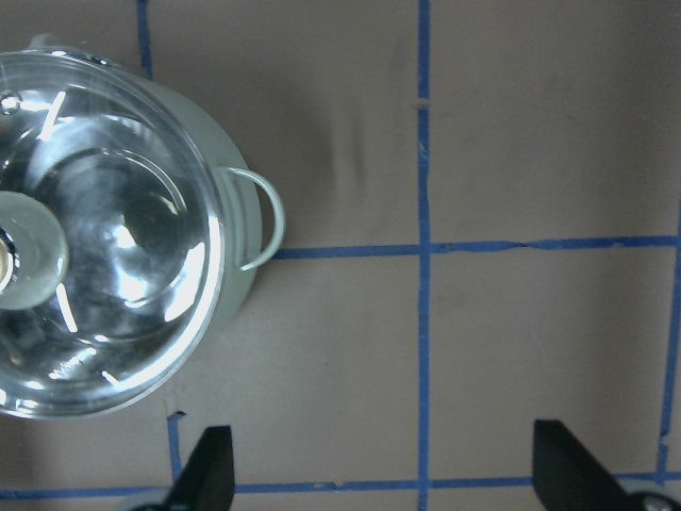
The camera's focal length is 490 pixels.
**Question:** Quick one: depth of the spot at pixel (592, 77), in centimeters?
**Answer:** 42.5

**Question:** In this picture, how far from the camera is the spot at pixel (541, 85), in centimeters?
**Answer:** 42.7

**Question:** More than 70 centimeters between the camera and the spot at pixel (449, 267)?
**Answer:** No.

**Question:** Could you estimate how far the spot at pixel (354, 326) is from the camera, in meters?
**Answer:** 0.461

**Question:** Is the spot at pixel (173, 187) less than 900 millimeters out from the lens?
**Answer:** Yes.

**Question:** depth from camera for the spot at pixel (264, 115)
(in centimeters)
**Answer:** 43.3

